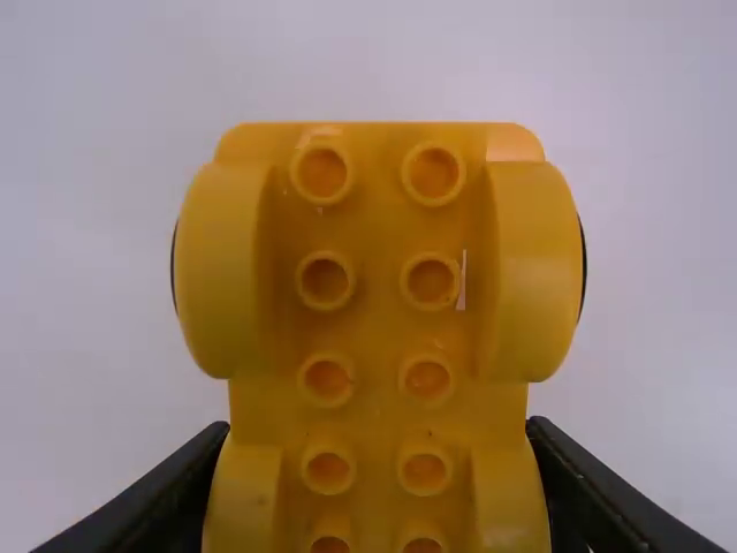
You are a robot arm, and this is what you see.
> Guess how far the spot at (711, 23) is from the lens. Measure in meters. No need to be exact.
It's 0.16 meters away.
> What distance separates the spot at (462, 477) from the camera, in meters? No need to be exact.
Maybe 0.08 meters.
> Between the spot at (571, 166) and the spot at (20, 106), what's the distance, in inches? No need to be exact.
Best guess: 9 inches.
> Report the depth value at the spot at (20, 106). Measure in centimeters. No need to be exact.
Around 19 centimeters.
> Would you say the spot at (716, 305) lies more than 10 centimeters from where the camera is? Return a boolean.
true
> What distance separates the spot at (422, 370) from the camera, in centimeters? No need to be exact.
The depth is 7 centimeters.
